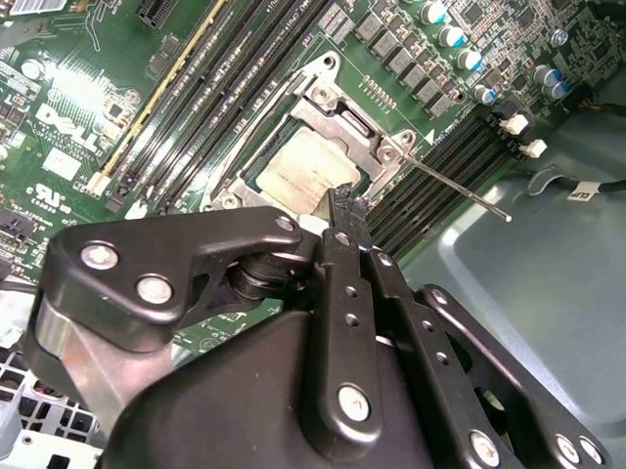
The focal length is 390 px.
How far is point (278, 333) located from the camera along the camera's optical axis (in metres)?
0.08

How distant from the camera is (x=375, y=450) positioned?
6.5cm

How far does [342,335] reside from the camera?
0.262 feet

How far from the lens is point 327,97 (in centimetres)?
17.6

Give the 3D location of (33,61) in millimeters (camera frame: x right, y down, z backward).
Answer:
(-113, -69, -155)

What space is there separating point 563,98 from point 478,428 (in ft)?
0.64

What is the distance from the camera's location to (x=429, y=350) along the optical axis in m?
0.09

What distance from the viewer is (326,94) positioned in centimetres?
17.6

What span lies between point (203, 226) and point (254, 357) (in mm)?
37

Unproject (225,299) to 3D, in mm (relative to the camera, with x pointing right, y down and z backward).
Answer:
(-25, 19, -111)

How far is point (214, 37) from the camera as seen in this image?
160mm

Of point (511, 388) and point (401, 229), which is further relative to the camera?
point (401, 229)

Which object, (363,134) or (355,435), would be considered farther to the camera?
(363,134)

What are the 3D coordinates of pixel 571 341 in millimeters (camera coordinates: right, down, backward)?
(105, 44, -155)

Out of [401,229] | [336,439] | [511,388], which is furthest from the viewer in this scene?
[401,229]

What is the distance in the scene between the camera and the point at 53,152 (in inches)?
6.91

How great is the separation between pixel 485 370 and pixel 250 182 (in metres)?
0.13

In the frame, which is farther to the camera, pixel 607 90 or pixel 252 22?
pixel 607 90

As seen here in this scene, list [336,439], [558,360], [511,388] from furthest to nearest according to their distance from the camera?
1. [558,360]
2. [511,388]
3. [336,439]

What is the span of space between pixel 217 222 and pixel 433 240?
16.8 centimetres

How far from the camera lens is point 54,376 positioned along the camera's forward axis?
7.8 centimetres

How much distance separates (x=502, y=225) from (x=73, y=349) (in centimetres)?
20.6

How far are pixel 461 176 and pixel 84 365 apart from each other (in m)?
0.20
